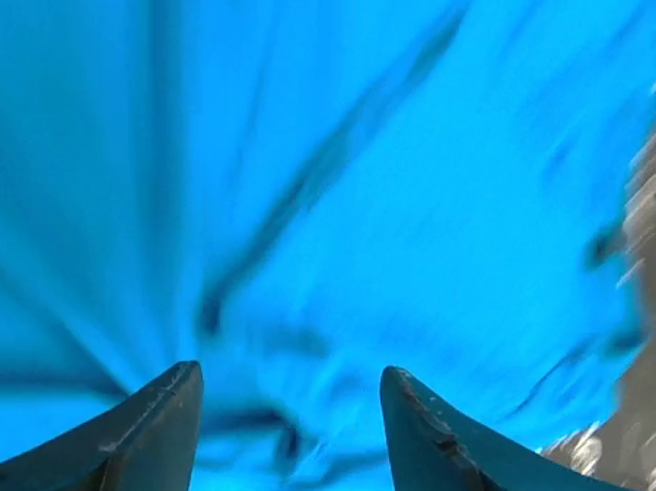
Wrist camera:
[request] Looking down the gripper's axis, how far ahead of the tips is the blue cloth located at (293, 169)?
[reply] 7.7 cm
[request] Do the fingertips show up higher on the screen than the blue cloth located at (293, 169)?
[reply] no
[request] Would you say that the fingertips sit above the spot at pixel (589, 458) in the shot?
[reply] yes
